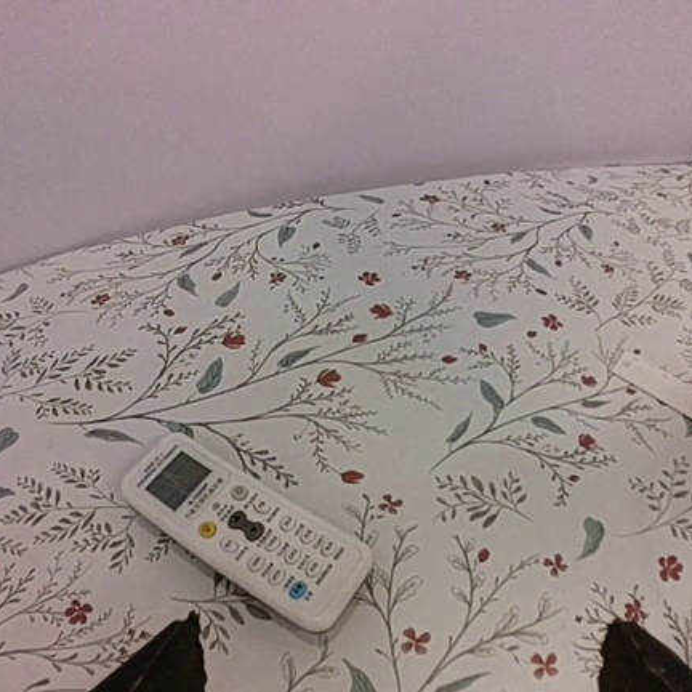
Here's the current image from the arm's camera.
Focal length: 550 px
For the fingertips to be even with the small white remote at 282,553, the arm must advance 11.6 cm.
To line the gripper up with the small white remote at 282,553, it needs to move 5.4 cm left.
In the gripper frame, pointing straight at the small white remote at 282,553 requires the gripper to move down.
